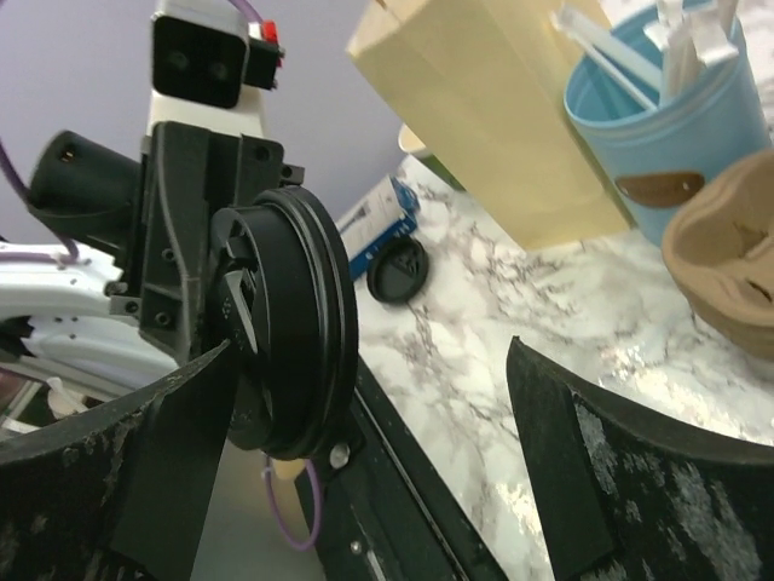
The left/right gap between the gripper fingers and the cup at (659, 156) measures 7.2 in right.
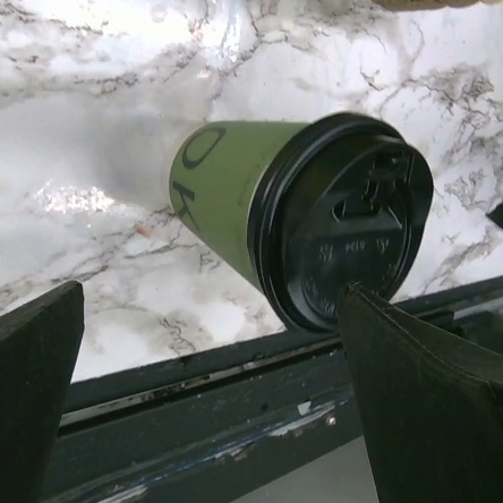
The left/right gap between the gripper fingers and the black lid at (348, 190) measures 1.9 in right.
